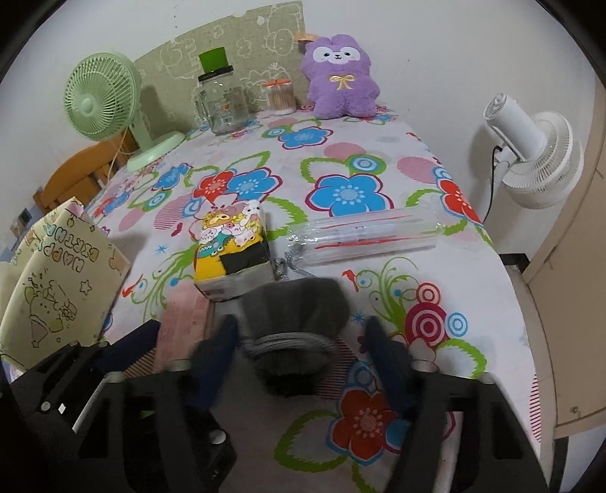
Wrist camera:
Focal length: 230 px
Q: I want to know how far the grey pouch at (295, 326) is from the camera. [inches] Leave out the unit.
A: 4
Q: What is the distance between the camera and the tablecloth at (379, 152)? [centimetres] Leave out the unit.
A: 26
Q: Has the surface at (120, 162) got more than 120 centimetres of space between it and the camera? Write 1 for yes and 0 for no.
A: 0
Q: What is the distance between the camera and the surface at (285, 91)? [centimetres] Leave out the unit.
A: 39
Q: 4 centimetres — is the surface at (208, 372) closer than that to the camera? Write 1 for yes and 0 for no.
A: 0
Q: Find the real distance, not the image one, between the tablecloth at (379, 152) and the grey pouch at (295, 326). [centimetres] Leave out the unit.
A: 25
